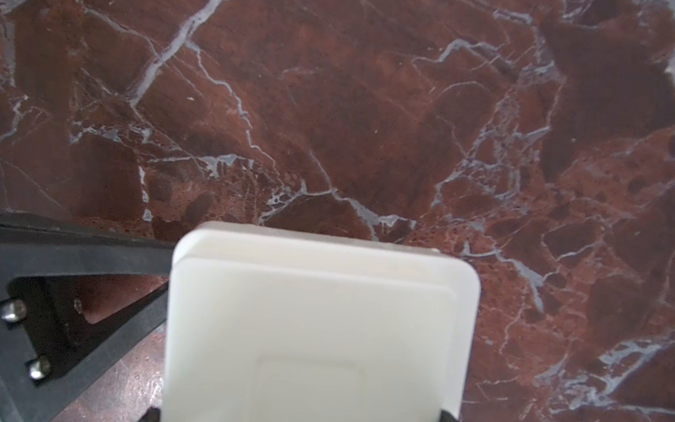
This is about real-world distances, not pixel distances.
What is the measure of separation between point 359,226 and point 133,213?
12.6 cm

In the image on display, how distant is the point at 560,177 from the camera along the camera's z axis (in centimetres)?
18.5

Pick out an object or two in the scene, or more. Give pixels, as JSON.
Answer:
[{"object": "dispenser", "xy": [317, 305]}]

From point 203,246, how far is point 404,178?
0.125 m

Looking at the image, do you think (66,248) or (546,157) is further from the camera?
(546,157)

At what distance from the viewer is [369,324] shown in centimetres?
8.2

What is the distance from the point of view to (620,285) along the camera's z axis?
0.616 feet

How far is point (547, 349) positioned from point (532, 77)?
5.15 inches

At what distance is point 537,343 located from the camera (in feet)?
0.610

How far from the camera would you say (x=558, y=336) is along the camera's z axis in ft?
0.612

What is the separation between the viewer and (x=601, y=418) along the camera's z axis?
0.189m

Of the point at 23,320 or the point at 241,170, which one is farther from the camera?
the point at 241,170

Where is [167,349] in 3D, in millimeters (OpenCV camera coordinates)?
(-43, 32, 76)

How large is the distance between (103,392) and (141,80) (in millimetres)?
169

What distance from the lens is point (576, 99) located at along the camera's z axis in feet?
0.603

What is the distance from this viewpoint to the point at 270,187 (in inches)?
6.90

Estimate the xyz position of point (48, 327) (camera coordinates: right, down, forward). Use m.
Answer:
(-0.105, 0.039, 0.104)
